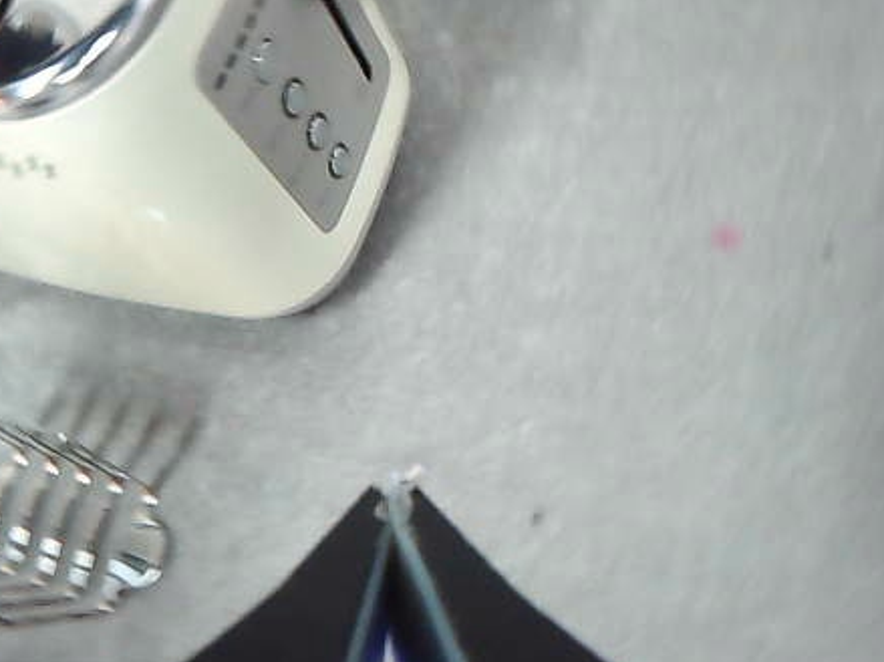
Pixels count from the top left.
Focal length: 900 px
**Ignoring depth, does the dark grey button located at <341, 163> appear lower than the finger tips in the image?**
no

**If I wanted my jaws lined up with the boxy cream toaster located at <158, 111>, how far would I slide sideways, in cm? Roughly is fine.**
7 centimetres to the left

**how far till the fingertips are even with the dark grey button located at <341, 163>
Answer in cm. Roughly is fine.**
~24 centimetres

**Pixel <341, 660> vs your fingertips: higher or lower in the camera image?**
lower

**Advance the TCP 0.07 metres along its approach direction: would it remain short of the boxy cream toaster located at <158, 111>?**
yes

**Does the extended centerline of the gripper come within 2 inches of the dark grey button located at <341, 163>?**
yes

